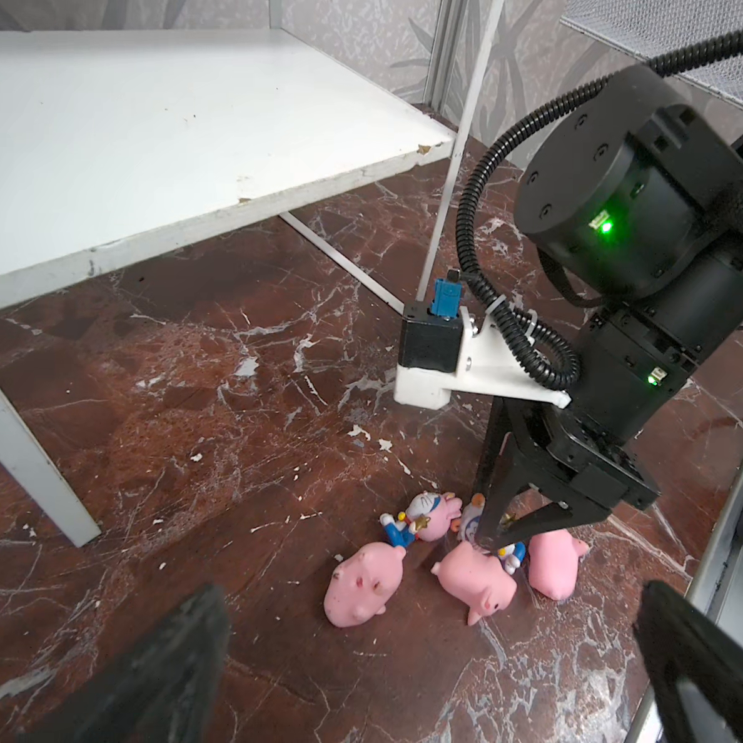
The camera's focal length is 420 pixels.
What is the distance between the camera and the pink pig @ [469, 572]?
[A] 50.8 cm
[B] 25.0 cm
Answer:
[B] 25.0 cm
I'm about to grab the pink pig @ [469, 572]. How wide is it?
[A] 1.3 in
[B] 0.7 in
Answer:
[A] 1.3 in
